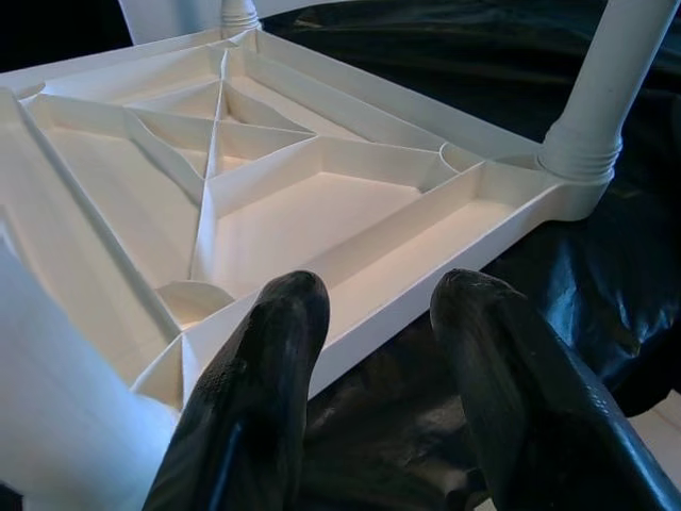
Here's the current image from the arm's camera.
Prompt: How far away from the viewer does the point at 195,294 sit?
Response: about 21.7 centimetres

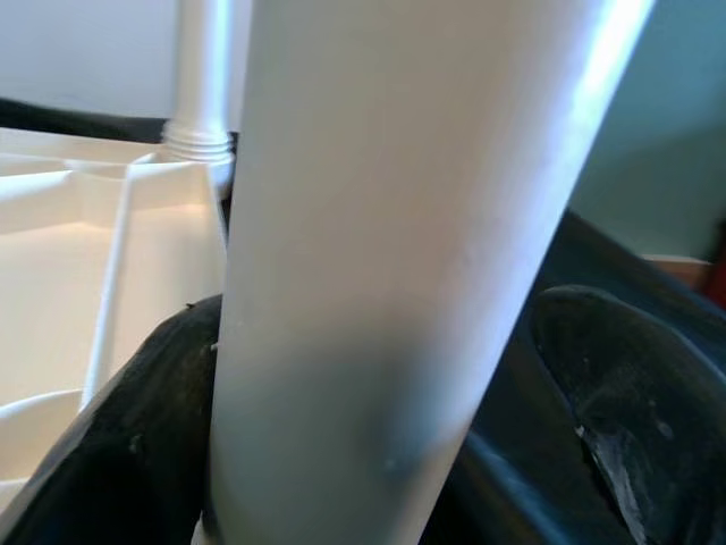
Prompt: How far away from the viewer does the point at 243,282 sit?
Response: about 6.5 centimetres

